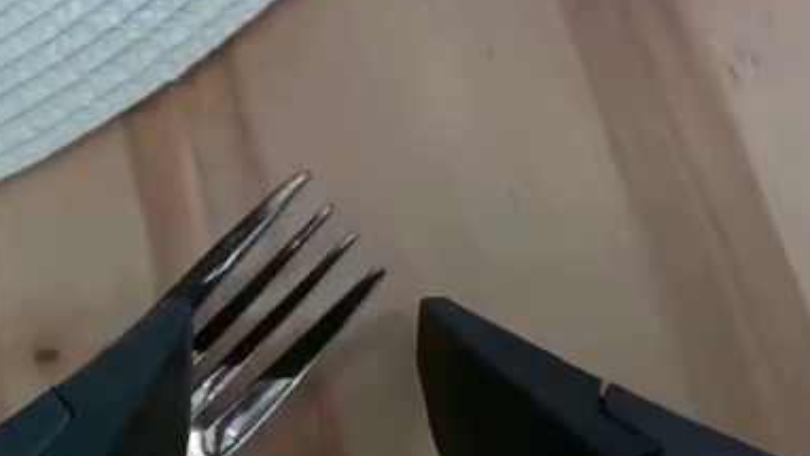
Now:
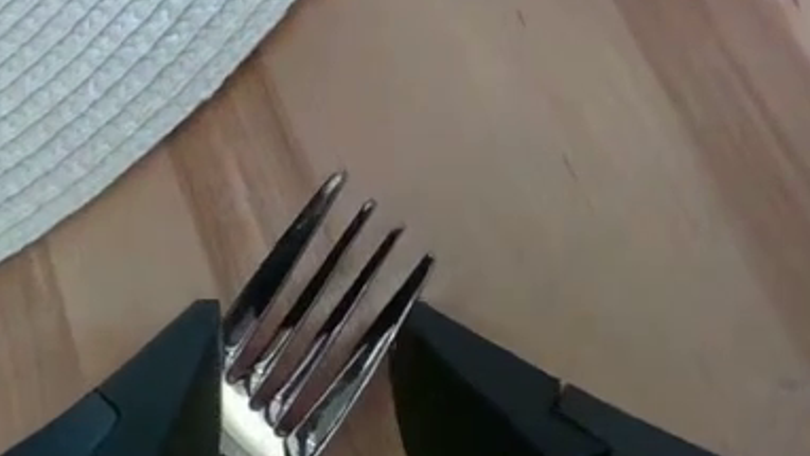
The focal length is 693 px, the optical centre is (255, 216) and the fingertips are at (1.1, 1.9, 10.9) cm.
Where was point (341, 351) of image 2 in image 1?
[273, 349]
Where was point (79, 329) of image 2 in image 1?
[1, 296]
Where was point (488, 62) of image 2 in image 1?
[455, 89]
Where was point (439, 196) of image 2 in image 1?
[393, 207]
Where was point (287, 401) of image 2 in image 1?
[209, 396]
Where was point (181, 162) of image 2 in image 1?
[134, 139]
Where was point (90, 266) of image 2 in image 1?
[20, 230]
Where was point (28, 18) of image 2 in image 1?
out of view
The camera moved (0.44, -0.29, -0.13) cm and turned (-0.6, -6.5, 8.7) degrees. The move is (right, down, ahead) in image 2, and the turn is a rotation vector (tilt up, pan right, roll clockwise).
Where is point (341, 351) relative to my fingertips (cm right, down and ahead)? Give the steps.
Same point in image 1: (273, 349)
Lens distortion: small
With the camera's turn undone = (273, 349) rotated by (0.6, 6.5, -8.7) degrees = (371, 333)
Parallax in x = 371 - 341 = 30 px
Pixels from centre = 371 - 255 = 116 px
Depth = (focal length · move right - pixels from centre · move ahead) / parallax = (693 · 0.44 - 116 · (-0.13)) / 30 = (304.92 - (-15.08)) / 30 = 320 / 30 = 10.7 cm
Right of the camera = (x - centre x) · depth / focal length = (341 - 255) · 10.7 / 693 = 1.3 cm
Down from the camera = (y - centre y) · depth / focal length = (351 - 216) · 10.7 / 693 = 2.1 cm
Offset = (right, down, depth) - fingertips = (1.3, 2.1, 10.7) - (1.1, 1.9, 10.9) = (0.2, 0.2, -0.2) cm
Between the fingers? yes
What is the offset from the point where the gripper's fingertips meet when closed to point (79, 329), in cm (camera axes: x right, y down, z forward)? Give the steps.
Same point in image 1: (1, 296)
Lens distortion: small
With the camera's turn undone = (1, 296) rotated by (0.6, 6.5, -8.7) degrees = (101, 317)
Parallax in x = 101 - 79 = 22 px
Pixels from centre = 101 - 255 = -154 px
Depth = (focal length · move right - pixels from centre · move ahead) / parallax = (693 · 0.44 - (-154) · (-0.13)) / 22 = (304.92 - 20.02) / 22 = 284.9 / 22 = 12.9 cm
Right of the camera = (x - centre x) · depth / focal length = (79 - 255) · 12.9 / 693 = -3.3 cm
Down from the camera = (y - centre y) · depth / focal length = (329 - 216) · 12.9 / 693 = 2.1 cm
Offset = (right, down, depth) - fingertips = (-3.3, 2.1, 12.9) - (1.1, 1.9, 10.9) = (-4.4, 0.2, 2.0) cm
Between the fingers? no
